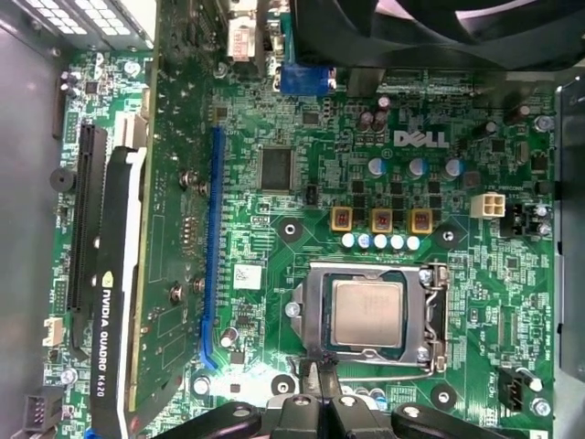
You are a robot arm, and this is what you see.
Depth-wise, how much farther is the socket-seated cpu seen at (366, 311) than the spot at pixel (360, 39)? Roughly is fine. 0.05 m
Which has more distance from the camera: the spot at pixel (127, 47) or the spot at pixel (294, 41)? the spot at pixel (127, 47)
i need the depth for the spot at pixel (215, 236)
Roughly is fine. 0.17 m
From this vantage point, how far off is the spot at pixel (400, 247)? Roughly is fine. 0.17 m
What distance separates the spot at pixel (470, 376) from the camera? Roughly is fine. 0.17 m
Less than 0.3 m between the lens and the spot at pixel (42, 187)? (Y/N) Y
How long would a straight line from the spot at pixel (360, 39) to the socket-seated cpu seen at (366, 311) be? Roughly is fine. 0.11 m
